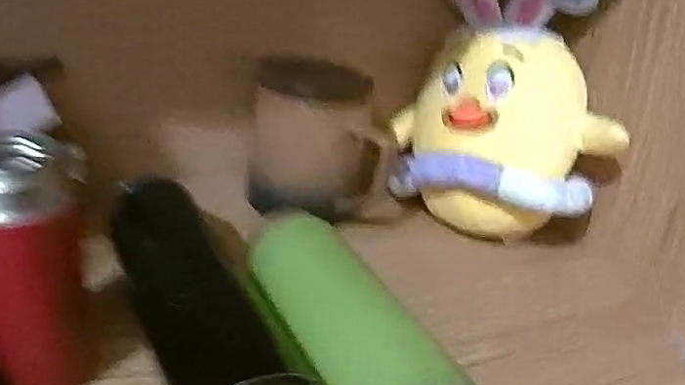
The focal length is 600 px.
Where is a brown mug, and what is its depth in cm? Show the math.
Location: (305, 143)
Opposite edges: (249, 132), (384, 144)
Span in pixels = sqrt((384 - 249)**2 + (144 - 132)**2) = 136 px
Actual span ~ 10.3 cm
Distance from the camera = focal length * actual span / span in pixels = 600 * 10.3 / 136 = 45.4 cm
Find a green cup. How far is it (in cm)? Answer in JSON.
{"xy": [359, 352], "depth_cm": 26.8}
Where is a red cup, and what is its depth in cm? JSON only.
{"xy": [19, 280], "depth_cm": 24.5}
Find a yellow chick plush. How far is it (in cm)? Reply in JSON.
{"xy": [505, 149], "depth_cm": 42.3}
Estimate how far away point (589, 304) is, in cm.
42.2
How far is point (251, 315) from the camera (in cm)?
27.8
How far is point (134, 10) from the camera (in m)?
0.416
